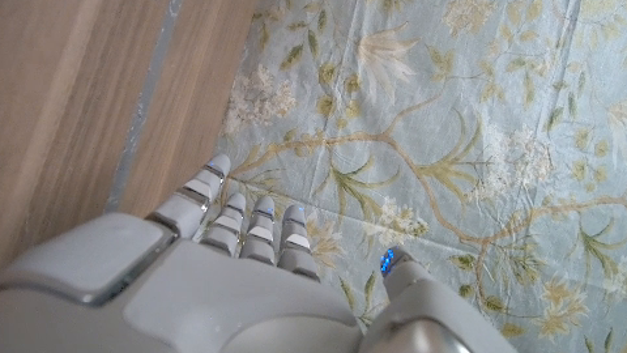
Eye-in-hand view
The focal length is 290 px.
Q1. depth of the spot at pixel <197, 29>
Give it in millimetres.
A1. around 280 mm

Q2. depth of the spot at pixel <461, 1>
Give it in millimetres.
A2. around 497 mm

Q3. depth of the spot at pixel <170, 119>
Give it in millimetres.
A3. around 267 mm

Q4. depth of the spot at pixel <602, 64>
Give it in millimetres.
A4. around 538 mm

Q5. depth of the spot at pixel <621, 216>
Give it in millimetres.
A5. around 558 mm

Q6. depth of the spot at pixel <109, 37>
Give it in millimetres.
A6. around 156 mm

